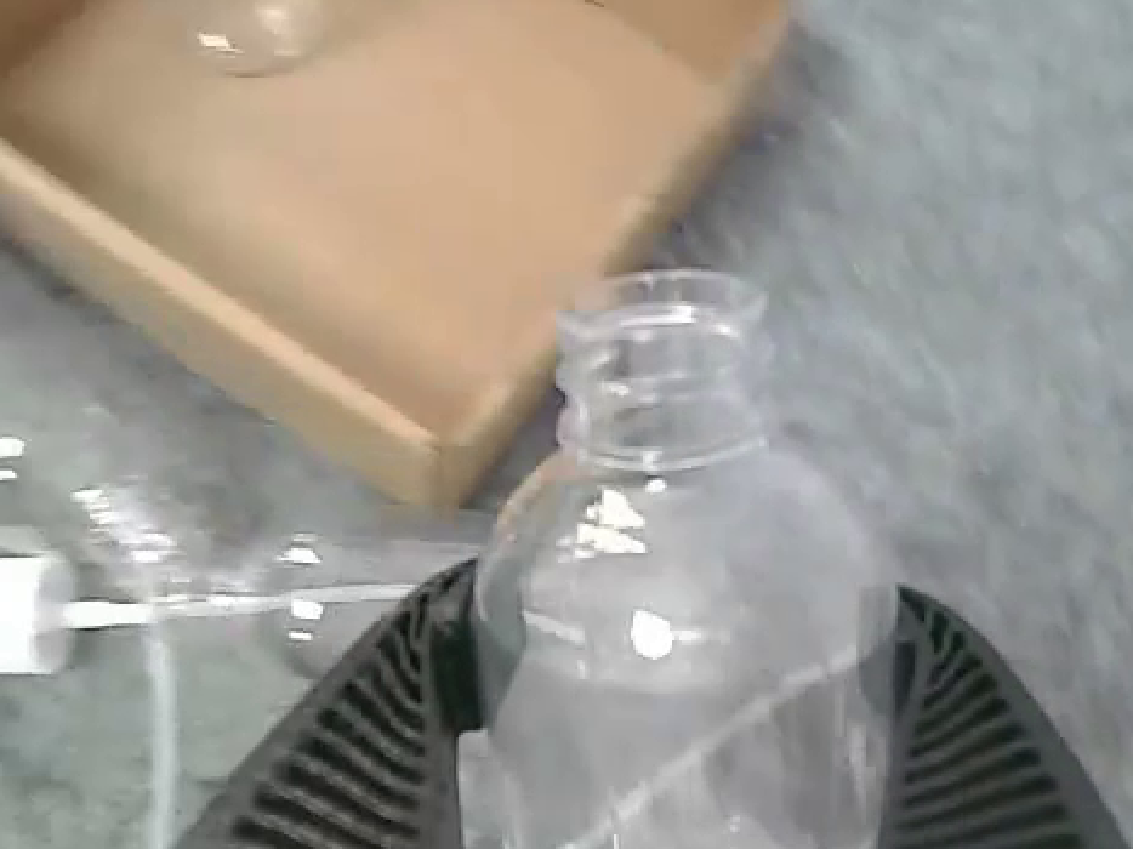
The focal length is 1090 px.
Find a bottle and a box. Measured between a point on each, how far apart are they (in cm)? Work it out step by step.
Bottle: at (687, 602), depth ≈ 11.5 cm
Box: at (355, 234), depth ≈ 28.5 cm
Gap in the image plane ≈ 11.4 cm
Depth gap = 28.5 - 11.5 = 17.0 cm
Total distance = sqrt(gap in the image plane^2 + depth gap^2) = sqrt(11.4^2 + 17.0^2) = 20.5 cm
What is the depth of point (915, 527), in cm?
28.3
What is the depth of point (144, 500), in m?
0.251
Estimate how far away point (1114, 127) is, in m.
0.353
